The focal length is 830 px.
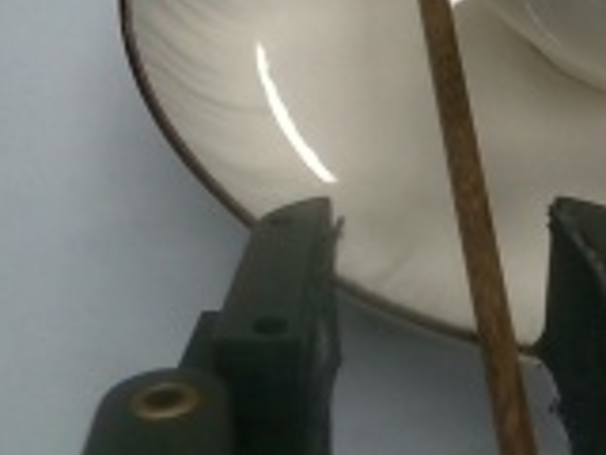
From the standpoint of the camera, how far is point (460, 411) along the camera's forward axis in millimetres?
150

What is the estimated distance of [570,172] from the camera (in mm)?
172

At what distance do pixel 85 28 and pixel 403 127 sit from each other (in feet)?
0.276

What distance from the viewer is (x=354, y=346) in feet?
0.516

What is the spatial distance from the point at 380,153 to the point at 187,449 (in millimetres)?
113

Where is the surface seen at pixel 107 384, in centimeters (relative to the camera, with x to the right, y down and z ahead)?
(-3.5, 2.9, 15.5)

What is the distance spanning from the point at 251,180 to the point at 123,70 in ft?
0.186

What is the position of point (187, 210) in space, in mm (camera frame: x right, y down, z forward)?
(-24, -4, 175)

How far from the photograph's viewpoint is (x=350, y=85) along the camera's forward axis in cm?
18.4

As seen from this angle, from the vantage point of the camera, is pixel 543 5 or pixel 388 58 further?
pixel 388 58

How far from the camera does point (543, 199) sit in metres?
0.169

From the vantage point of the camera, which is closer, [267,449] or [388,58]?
[267,449]

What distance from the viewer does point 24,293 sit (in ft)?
0.543

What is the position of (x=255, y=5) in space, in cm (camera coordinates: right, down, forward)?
(-1.1, -5.2, 19.4)

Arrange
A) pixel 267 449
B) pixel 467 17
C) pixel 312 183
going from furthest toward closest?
pixel 467 17
pixel 312 183
pixel 267 449

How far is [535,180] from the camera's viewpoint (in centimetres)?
17.1

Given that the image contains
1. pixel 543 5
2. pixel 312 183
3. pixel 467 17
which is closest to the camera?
pixel 543 5

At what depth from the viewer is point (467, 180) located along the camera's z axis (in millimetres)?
132

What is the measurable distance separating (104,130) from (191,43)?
30 millimetres

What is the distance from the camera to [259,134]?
0.566ft

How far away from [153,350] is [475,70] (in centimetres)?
9.4
